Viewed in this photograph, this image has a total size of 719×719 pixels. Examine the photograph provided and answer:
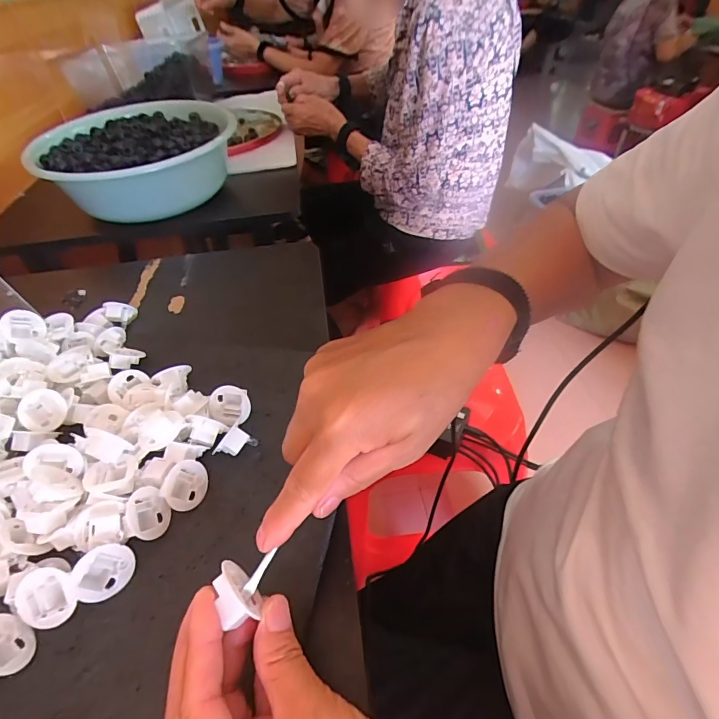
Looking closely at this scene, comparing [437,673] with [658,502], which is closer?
[658,502]

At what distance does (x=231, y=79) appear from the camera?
4.800 ft

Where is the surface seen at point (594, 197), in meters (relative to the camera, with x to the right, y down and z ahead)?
(0.167, -0.115, 0.295)

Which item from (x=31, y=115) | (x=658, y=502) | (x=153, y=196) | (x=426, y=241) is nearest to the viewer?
(x=658, y=502)

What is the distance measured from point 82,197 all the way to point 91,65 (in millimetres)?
741

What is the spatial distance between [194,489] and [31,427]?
0.475ft

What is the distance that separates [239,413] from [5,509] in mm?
161

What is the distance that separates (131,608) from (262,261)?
387mm

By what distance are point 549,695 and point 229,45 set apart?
5.691ft

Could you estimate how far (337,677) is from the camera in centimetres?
23.0

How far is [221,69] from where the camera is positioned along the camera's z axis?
4.460 feet

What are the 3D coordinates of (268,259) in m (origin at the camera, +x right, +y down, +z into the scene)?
(-0.115, -0.126, 0.526)

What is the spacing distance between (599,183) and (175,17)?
155.3 cm

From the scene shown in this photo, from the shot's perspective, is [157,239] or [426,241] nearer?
[157,239]

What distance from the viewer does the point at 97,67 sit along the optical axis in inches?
41.45

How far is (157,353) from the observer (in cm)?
40.4

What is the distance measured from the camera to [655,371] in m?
0.243

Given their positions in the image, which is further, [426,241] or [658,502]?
[426,241]

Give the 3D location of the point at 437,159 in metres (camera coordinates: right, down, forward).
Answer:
(0.141, -0.362, 0.755)

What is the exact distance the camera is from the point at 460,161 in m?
0.813

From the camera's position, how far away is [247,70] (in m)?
1.429

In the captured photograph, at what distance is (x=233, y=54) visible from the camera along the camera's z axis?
1359 mm

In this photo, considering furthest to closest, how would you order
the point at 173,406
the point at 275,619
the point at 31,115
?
the point at 31,115, the point at 173,406, the point at 275,619
